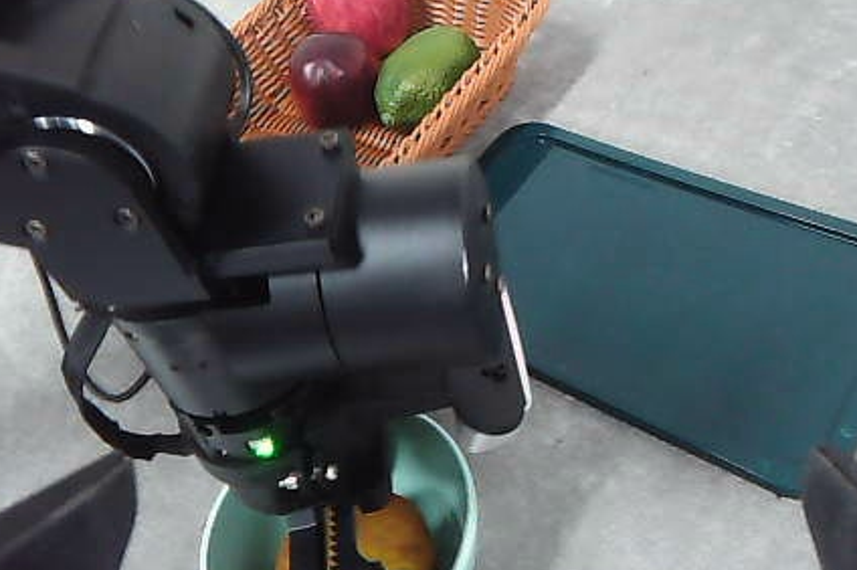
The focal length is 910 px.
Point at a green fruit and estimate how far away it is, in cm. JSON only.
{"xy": [423, 75], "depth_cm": 55.9}
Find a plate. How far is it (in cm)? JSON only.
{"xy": [696, 304], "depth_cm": 48.3}
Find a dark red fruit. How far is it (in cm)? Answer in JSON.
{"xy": [334, 79], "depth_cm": 57.3}
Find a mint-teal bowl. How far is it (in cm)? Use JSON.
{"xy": [449, 486], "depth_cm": 40.5}
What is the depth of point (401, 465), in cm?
42.2
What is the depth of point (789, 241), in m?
0.498
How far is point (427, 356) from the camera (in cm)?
25.8
